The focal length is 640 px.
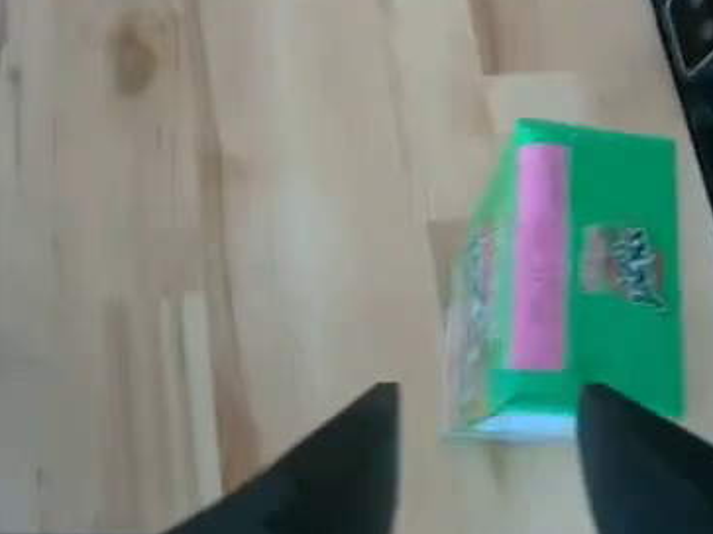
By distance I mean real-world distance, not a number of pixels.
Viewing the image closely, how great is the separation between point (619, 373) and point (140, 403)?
187mm

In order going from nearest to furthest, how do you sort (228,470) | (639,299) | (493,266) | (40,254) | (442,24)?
1. (639,299)
2. (493,266)
3. (228,470)
4. (40,254)
5. (442,24)

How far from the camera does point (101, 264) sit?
0.271 metres

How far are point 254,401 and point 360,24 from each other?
18.0 cm

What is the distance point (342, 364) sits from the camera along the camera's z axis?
0.258m

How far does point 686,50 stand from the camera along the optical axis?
0.933 feet

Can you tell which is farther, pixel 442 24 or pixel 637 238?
pixel 442 24

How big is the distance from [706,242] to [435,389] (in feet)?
0.470

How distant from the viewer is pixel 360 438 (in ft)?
0.263

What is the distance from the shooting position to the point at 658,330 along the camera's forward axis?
13.7 centimetres

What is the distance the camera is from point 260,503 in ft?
0.211

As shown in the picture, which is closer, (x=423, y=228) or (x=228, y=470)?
(x=228, y=470)

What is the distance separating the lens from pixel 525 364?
137 mm

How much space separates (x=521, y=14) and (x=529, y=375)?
9.16 inches

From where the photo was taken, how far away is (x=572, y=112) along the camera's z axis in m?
0.294

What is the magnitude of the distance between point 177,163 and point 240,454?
0.125 meters

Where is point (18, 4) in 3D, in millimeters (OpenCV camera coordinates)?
(-147, -115, 308)

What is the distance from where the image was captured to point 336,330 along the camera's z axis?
0.861 ft

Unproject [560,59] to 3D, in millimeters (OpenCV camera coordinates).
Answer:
(99, -100, 303)

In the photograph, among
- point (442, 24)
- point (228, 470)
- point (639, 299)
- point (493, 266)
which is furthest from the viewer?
point (442, 24)

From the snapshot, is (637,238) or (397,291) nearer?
(637,238)

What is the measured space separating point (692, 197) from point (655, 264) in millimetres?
167

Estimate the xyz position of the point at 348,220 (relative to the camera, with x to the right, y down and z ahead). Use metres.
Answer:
(-0.002, -0.019, 0.277)
